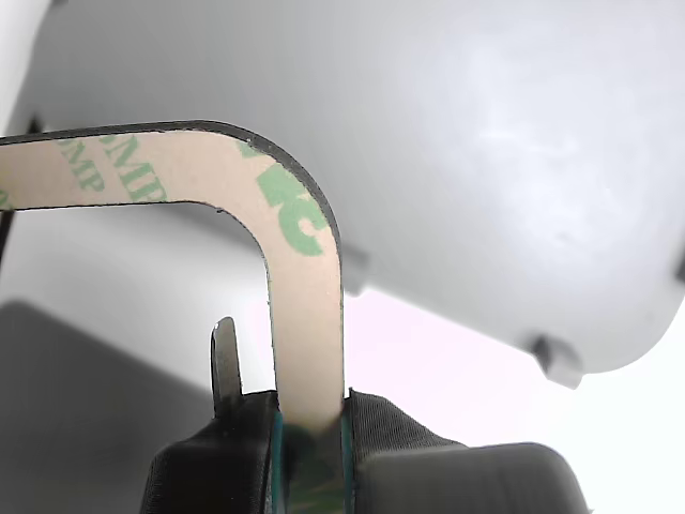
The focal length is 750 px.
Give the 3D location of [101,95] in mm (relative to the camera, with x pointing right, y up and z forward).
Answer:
(-99, 70, 264)

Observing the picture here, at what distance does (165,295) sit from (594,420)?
0.600 feet

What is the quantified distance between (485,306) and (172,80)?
143 mm

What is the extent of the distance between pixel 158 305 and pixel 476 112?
5.71 inches

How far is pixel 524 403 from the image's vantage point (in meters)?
0.29

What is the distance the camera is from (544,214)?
24.8 centimetres

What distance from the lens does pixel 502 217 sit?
0.25 metres

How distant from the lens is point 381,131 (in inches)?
9.71

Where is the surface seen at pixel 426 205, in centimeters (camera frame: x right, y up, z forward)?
(2.4, 2.4, 25.2)

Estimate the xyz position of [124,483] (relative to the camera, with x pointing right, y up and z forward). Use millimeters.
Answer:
(-105, -96, 311)

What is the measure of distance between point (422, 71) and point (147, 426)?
0.19 metres

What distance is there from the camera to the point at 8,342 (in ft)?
0.97

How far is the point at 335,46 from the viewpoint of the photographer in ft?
0.79

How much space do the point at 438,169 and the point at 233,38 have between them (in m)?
0.09

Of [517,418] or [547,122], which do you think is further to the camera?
[517,418]

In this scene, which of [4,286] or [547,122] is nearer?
[547,122]

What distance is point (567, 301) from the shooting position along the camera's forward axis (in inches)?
10.09

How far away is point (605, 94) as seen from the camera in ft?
0.77

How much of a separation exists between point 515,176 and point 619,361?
0.09m

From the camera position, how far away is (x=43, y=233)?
282mm

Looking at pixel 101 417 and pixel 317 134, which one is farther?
pixel 101 417
